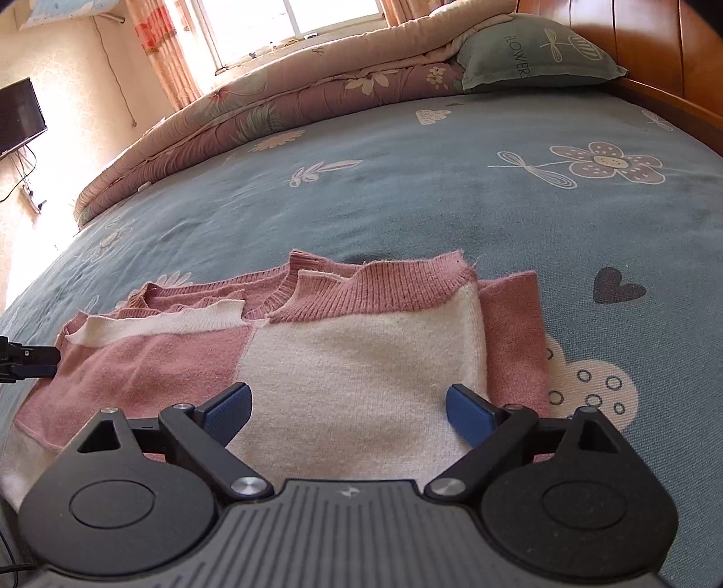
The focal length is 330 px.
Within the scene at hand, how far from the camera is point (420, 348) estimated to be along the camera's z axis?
169mm

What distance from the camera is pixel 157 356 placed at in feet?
0.694

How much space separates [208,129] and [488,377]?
1108 mm

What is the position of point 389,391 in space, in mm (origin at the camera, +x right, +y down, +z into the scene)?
(19, 38, 156)

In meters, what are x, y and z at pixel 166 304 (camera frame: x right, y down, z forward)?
(-0.186, -0.007, 0.305)

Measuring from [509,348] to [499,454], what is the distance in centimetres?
9.9

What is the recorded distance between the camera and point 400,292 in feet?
0.656

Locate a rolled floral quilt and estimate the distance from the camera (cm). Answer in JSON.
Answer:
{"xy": [271, 108], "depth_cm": 83.4}

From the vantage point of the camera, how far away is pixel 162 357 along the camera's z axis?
0.695 feet

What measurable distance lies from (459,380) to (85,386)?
28.5 centimetres

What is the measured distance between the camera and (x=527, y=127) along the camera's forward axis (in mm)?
420

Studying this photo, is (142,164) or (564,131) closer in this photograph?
(564,131)

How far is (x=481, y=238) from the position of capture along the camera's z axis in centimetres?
24.5

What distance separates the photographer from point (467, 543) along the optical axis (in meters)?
0.041

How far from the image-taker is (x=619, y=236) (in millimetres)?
197

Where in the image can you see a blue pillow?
(537, 49)

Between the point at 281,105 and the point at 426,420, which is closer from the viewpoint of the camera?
the point at 426,420

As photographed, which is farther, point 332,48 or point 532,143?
point 332,48

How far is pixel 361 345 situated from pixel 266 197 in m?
0.358
